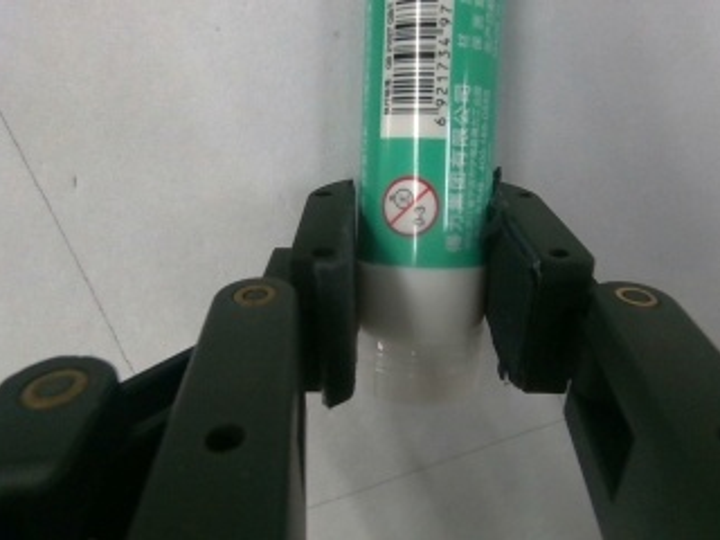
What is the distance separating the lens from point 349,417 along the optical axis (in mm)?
116

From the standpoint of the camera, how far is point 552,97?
0.098m

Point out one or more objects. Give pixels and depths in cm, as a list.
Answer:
- green tube (426, 136): 7.4 cm

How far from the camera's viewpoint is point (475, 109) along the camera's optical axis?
75mm

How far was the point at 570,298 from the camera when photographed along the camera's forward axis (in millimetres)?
65

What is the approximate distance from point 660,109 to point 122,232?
0.120 m

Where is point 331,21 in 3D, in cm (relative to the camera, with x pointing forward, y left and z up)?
(10.1, 0.6, 5.1)

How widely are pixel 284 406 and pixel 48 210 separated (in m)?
0.094

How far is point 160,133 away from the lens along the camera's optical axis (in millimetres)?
108

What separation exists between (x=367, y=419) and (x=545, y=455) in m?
0.043

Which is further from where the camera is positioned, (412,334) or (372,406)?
(372,406)

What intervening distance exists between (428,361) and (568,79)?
6.5 centimetres

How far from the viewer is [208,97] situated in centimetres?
10.6

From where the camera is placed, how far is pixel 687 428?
0.045 meters

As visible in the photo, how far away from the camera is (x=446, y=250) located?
0.076m

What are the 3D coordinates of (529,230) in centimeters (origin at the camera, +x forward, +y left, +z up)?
(7.1, -2.5, 0.6)
